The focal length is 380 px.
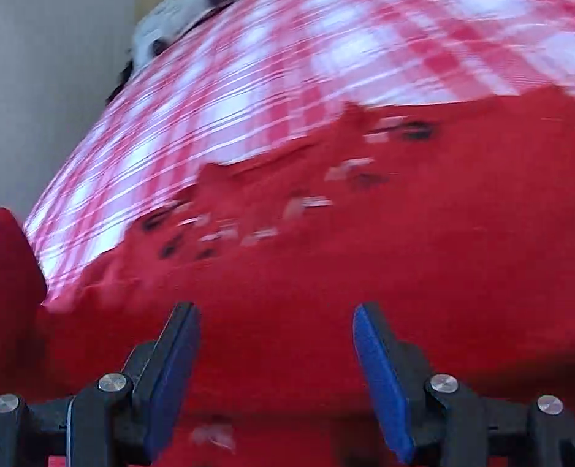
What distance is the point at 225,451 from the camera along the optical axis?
15.0 centimetres

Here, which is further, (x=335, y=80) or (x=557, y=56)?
(x=335, y=80)

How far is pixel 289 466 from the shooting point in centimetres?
12.9

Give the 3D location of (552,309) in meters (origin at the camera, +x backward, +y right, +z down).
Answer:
(-0.108, 0.094, 0.028)

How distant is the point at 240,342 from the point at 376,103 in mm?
205

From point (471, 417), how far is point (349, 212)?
0.154 m

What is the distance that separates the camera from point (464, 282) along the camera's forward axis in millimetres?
139

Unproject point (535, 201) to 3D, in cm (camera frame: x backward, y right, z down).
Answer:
(-13.6, 10.7, -1.2)

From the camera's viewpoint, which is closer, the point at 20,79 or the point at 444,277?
the point at 444,277

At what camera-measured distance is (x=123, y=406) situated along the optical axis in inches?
2.78

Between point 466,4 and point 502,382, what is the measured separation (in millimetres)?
374

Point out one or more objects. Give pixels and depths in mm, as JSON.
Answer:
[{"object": "red sweater", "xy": [393, 256], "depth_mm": 170}]

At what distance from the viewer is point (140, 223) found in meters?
0.344

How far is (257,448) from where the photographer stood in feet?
0.468

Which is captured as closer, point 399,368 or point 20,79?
point 399,368

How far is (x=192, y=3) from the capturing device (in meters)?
1.118

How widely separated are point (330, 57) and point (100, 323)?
0.347 m

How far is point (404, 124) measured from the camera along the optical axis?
232 mm
